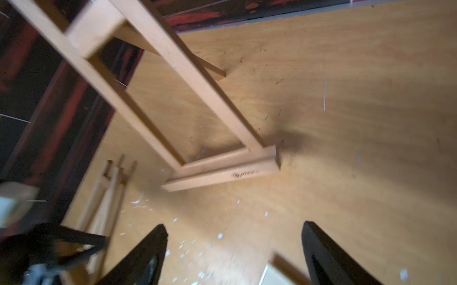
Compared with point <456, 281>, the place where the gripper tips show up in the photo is higher.
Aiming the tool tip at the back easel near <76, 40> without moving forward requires 0.14 meters to the left and 0.10 meters up.
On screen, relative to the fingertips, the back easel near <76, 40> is higher.
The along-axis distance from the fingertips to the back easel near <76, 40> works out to 0.10 meters.
